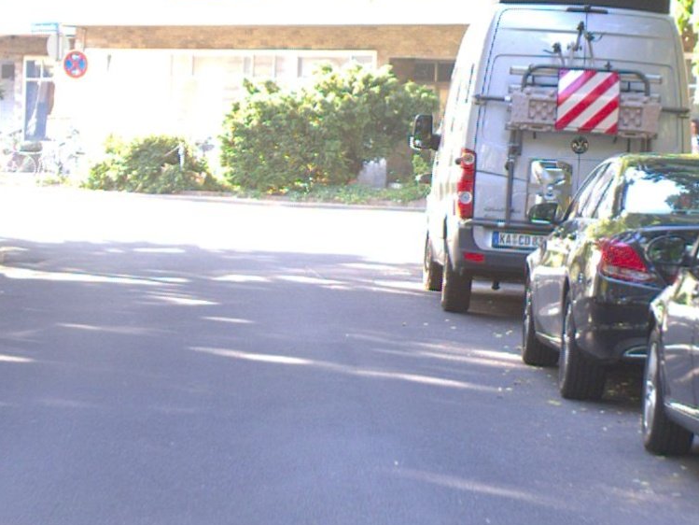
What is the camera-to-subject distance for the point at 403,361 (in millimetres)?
20786

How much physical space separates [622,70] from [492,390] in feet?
25.4

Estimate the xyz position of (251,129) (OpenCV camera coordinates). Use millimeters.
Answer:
(-1843, -2481, 60215)

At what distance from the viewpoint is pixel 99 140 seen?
7596 cm

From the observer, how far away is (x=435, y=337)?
76.9ft

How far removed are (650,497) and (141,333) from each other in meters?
9.98

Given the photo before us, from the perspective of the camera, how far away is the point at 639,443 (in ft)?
52.1

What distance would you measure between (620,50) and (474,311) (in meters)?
2.57

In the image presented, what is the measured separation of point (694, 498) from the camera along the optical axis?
13.4 metres

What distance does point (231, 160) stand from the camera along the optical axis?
62.5m

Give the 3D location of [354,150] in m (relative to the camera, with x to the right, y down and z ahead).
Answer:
(0.08, -2.00, 57.97)

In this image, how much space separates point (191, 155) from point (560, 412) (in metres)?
45.0

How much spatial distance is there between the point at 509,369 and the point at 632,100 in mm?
5628

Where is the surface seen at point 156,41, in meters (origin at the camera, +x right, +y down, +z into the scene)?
(-4.50, -5.12, 74.43)

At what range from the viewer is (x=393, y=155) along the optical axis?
59.0 metres

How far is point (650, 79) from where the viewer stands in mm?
25747

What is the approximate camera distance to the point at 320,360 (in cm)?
2050

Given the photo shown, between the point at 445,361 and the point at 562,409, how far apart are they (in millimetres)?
3454
